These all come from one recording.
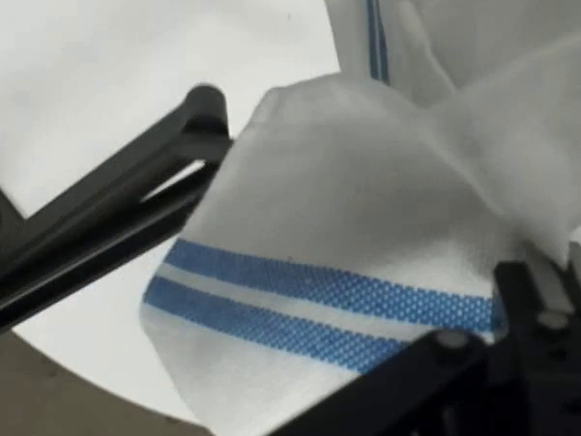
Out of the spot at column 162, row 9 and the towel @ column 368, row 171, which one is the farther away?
the spot at column 162, row 9

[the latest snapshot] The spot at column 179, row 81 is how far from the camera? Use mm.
621 mm

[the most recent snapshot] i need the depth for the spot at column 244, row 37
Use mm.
601 mm

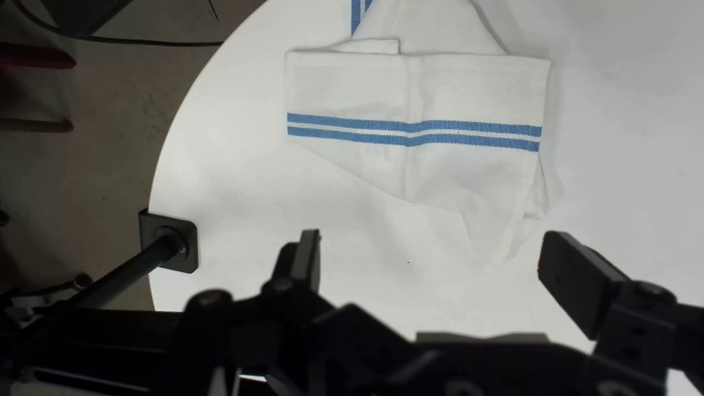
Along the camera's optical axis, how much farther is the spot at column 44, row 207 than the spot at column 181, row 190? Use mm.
1197 mm

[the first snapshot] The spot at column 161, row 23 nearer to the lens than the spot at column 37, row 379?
yes

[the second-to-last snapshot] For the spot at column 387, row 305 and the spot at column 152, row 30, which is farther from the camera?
the spot at column 152, row 30

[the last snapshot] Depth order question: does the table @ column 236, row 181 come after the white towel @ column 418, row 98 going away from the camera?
yes

